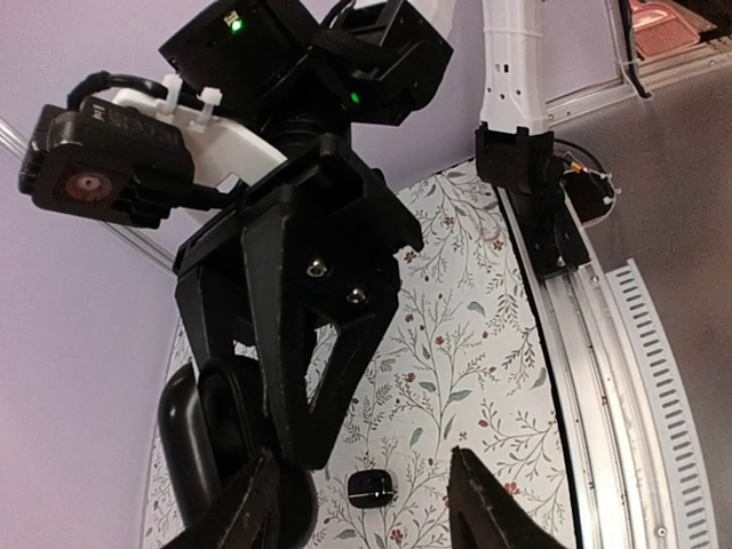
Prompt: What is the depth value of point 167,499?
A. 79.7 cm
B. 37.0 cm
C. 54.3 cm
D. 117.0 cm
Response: C

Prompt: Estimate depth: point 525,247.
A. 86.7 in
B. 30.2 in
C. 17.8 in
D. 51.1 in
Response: C

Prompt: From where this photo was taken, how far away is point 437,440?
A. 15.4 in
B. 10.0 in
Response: A

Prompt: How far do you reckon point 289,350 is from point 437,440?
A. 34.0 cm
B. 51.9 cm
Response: A

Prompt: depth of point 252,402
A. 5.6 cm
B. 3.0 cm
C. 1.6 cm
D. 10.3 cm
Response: D

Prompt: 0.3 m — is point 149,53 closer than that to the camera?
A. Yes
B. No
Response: B

